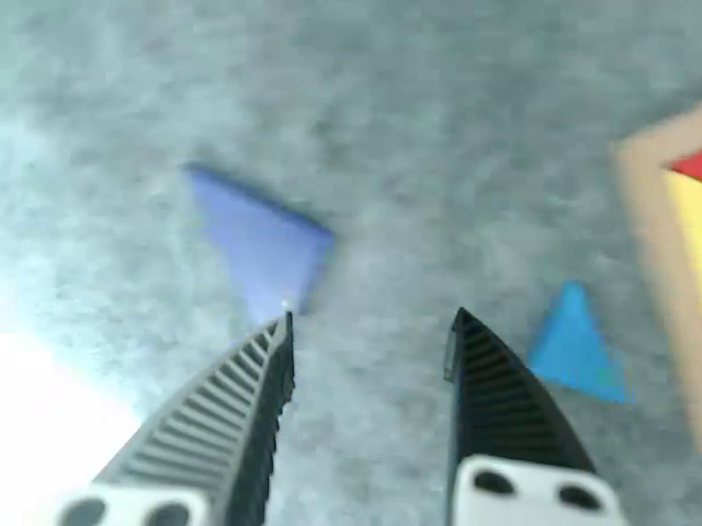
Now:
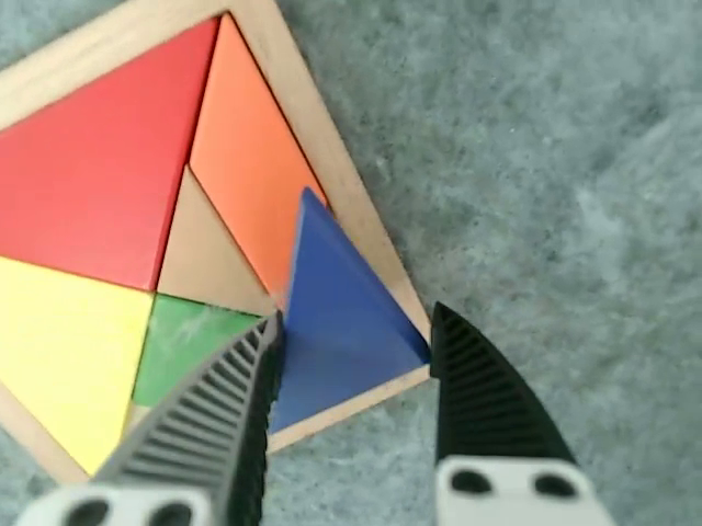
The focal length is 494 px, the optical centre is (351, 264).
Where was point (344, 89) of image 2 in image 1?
out of view
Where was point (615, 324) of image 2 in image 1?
out of view
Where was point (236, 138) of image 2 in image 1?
out of view
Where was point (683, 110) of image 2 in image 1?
out of view
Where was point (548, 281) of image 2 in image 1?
out of view
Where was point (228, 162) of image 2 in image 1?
out of view
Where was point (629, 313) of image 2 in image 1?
out of view
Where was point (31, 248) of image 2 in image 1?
out of view
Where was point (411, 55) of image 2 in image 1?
out of view
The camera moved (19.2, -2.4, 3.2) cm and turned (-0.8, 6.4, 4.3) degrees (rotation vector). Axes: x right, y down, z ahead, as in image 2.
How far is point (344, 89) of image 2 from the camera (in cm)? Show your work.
Match in image 1: out of view, so can't triangulate
Depth by eye ≈ 13.0 cm
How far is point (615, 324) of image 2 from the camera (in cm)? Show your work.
Match in image 1: out of view, so can't triangulate
Depth by eye ≈ 16.0 cm
